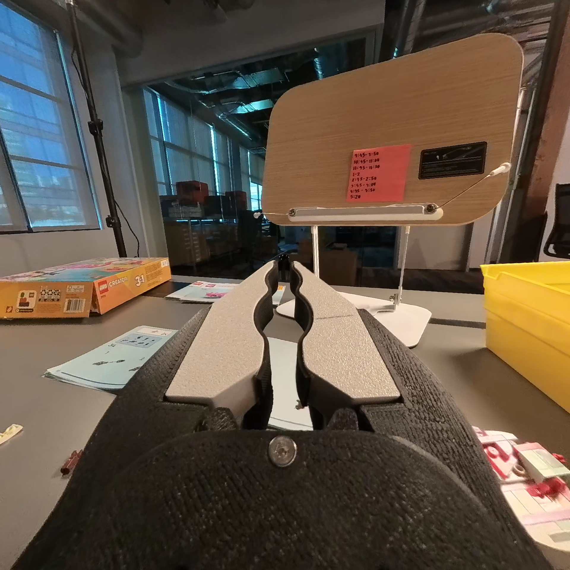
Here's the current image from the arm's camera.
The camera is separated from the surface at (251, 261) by 14.0 feet.
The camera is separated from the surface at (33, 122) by 7.9 feet.
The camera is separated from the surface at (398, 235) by 12.0 feet.
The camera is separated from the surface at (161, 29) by 8.4 feet.
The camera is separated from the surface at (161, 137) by 13.0 feet.
